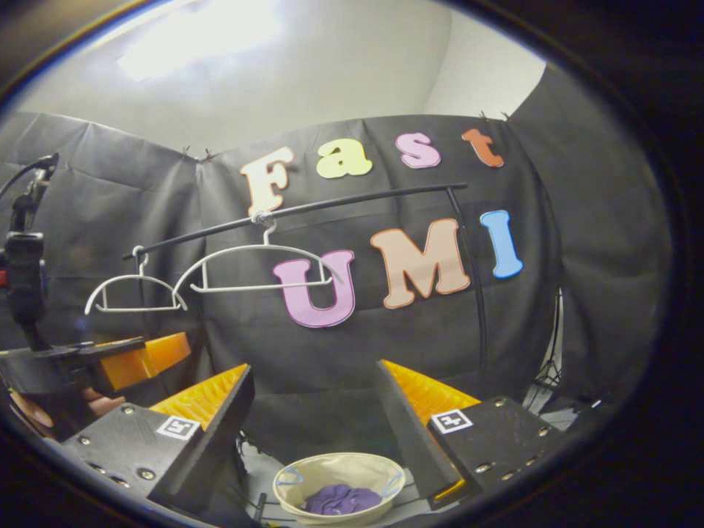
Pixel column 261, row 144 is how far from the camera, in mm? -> approx. 968 mm
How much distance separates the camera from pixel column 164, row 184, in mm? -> approx. 692 mm
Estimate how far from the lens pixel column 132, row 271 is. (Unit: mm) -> approx. 526 mm
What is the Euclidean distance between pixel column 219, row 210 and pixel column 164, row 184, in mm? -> approx. 294 mm
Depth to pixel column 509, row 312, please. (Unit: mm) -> approx. 773 mm
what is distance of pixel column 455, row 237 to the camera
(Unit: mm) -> approx. 815 mm
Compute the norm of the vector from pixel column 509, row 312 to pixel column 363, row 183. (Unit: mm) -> approx. 833 mm
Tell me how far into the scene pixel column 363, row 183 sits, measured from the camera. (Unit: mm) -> approx. 891 mm
